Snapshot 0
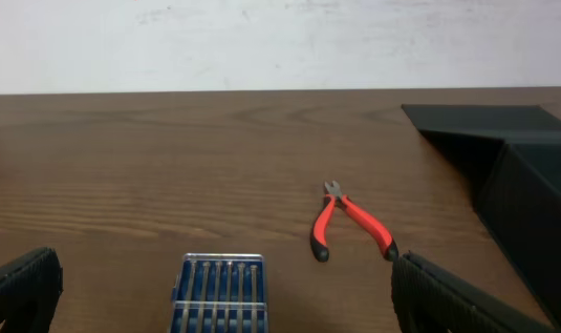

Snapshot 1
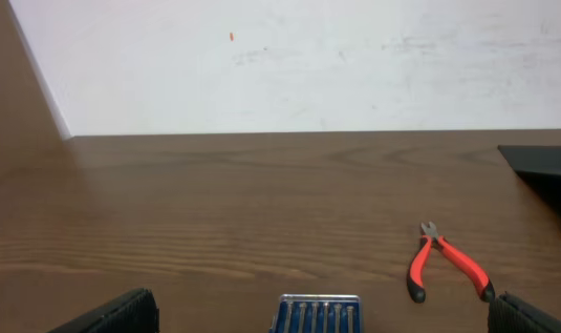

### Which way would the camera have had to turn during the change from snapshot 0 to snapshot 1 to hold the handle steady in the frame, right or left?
right

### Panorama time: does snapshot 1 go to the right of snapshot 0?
no

